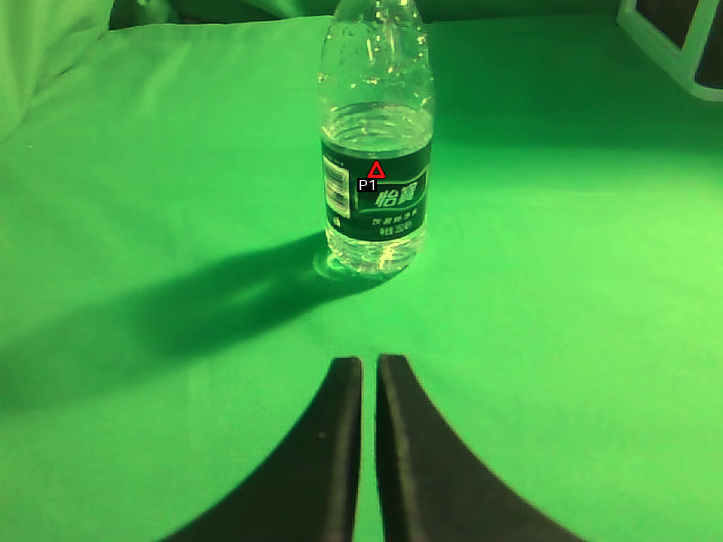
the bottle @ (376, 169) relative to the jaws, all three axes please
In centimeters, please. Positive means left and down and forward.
-0.4, -1.2, 17.2
